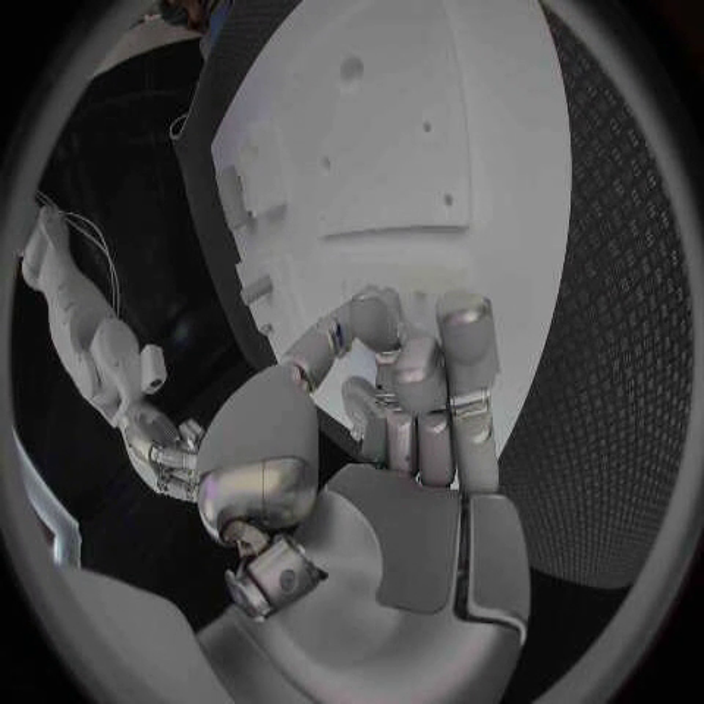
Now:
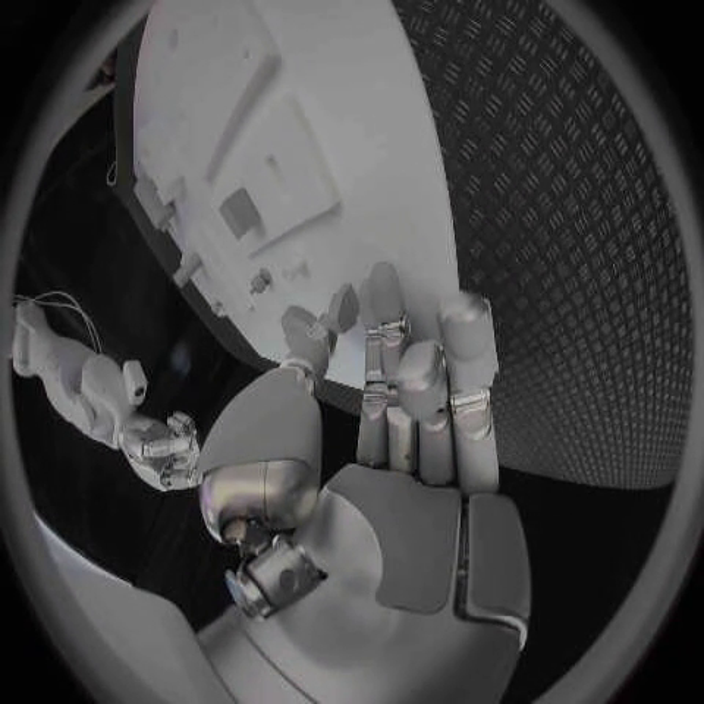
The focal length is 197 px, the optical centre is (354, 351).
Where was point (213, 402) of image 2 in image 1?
[205, 385]
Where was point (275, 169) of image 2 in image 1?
[420, 300]
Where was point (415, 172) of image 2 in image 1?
[516, 369]
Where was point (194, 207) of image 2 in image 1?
[283, 236]
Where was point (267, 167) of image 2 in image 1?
[413, 294]
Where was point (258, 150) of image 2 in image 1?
[411, 274]
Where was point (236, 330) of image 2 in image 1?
[267, 347]
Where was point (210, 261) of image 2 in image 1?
[282, 294]
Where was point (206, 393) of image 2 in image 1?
[200, 374]
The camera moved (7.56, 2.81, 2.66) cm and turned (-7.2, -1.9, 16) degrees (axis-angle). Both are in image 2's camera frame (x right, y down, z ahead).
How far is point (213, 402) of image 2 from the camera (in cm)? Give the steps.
In image 1: (205, 385)
Lens distortion: too large to triangulate
Depth ≈ 118.3 cm
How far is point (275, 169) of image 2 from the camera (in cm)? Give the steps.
In image 1: (420, 300)
Lens distortion: too large to triangulate
Depth ≈ 8.3 cm
